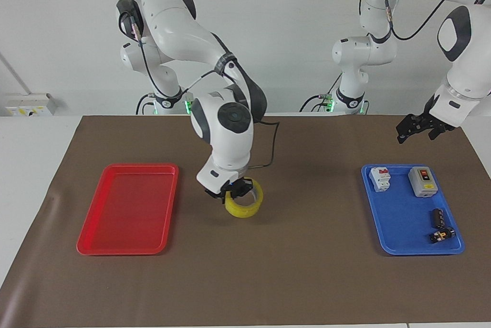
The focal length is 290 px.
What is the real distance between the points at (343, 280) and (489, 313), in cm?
40.1
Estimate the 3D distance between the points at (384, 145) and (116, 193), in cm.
101.5
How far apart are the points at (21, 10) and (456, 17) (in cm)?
185.6
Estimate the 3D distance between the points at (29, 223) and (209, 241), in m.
0.586
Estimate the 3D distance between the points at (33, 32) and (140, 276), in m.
1.505
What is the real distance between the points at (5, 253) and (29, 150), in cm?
41.4
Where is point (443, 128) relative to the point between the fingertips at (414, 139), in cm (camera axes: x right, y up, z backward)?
4.0, 1.9, 6.2
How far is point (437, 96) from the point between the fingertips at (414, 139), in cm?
19.9
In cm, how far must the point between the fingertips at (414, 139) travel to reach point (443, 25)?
28.7
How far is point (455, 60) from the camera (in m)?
0.582
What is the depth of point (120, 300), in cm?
81.1
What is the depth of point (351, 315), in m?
0.798
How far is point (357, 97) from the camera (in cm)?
128.9
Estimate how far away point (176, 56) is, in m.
0.717
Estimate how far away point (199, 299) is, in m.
0.819
